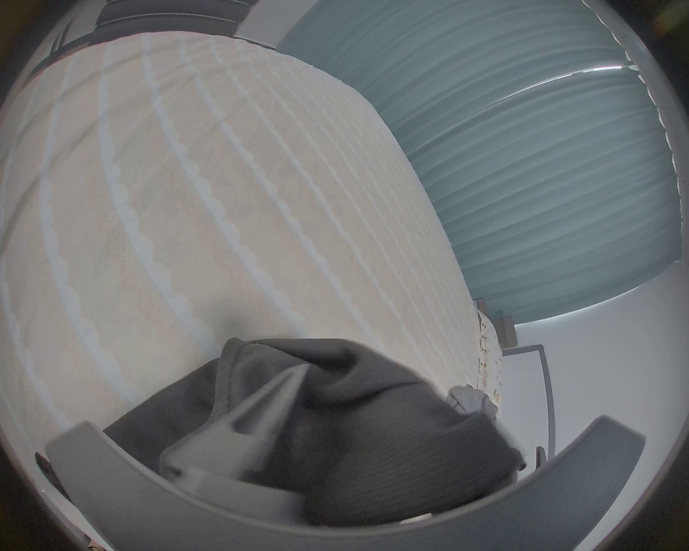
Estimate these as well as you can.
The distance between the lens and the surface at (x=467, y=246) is 1.236 m.
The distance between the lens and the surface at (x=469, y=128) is 0.842 m.
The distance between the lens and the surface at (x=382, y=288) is 0.325 m.
